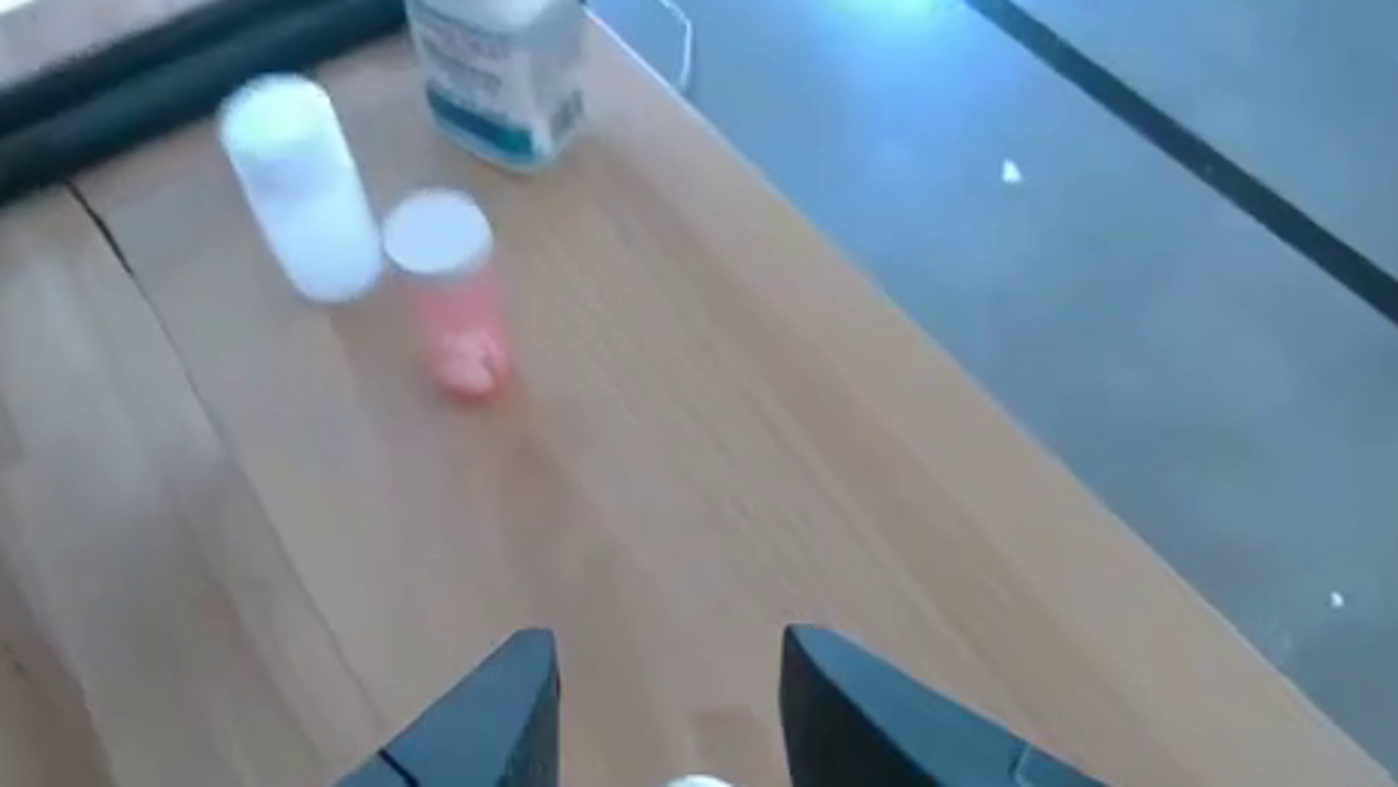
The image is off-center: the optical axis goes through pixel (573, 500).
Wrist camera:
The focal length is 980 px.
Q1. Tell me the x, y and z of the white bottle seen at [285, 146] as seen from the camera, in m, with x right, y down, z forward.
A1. -0.085, -0.096, 0.267

